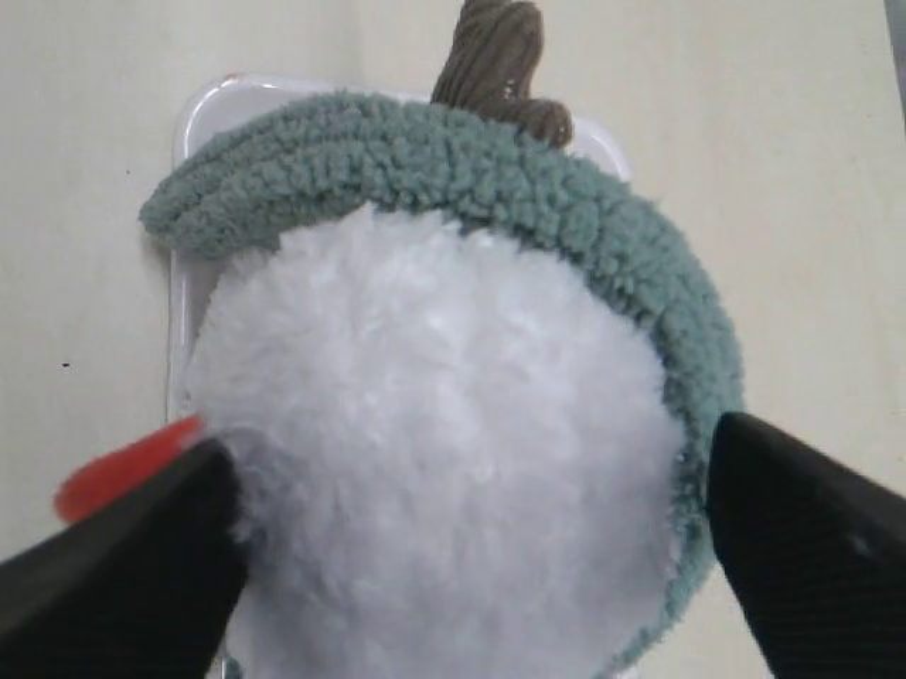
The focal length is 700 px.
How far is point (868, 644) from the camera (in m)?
0.076
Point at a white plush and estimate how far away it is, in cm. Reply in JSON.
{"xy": [450, 434], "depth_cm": 10.2}
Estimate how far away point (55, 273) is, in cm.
24.8
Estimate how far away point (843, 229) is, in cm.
39.2
